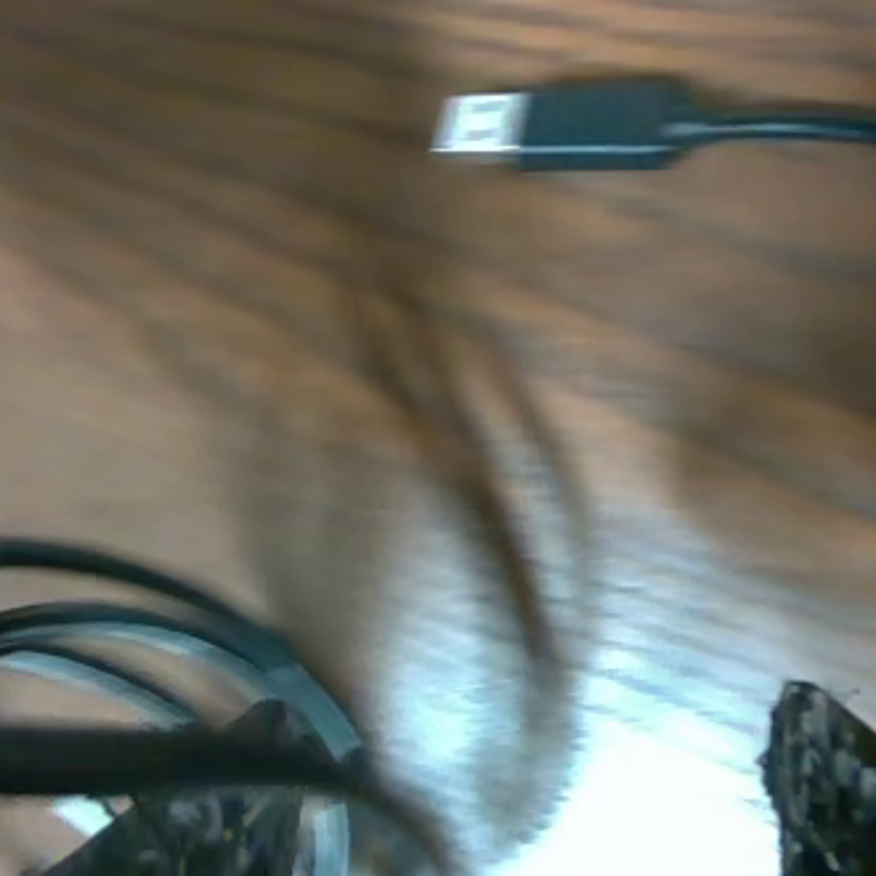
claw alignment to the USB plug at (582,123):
0.5 in right and 2.5 in up.
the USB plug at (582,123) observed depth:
6.0 in.
